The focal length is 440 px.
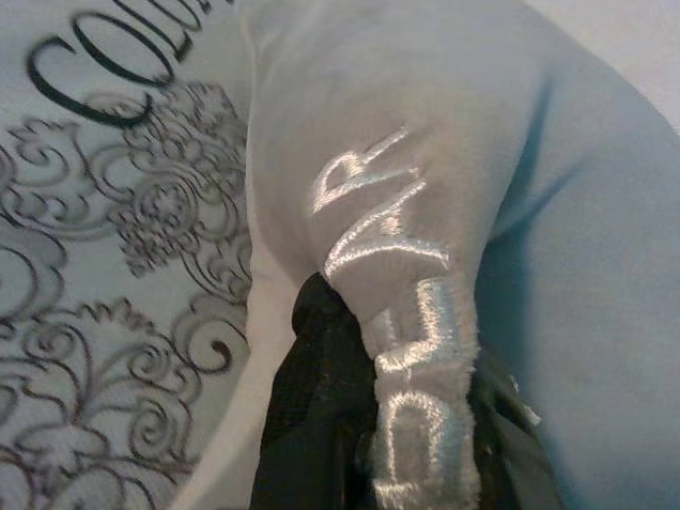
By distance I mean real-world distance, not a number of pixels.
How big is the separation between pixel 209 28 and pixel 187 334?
0.805 ft

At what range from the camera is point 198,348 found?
18.1 centimetres

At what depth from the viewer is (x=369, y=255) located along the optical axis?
0.07 m

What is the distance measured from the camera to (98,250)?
18.0cm

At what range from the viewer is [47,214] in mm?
175

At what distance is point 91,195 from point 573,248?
0.619ft

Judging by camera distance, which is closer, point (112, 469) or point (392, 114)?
point (392, 114)

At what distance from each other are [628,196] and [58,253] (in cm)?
19.7

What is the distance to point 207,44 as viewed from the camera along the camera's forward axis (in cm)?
30.6

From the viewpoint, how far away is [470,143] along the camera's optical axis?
3.20 inches

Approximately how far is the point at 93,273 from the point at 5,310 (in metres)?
0.03

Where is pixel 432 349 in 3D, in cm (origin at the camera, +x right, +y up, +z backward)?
(1.3, -1.3, -6.1)

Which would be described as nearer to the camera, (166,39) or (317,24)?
(317,24)

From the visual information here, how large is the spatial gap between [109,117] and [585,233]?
0.716ft

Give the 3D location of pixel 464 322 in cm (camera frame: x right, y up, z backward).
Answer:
(1.8, -1.0, -6.3)

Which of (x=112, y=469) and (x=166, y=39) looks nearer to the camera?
(x=112, y=469)

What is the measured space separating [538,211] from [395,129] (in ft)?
0.16

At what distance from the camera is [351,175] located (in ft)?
0.27

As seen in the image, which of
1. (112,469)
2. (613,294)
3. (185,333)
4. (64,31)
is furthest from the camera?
(64,31)

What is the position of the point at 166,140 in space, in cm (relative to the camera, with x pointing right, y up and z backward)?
(-9.3, 6.1, -23.2)

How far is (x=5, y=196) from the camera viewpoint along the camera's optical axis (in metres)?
0.17

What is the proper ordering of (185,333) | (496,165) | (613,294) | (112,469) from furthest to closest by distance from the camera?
(185,333) > (112,469) > (613,294) > (496,165)

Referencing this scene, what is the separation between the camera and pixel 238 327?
0.20 m
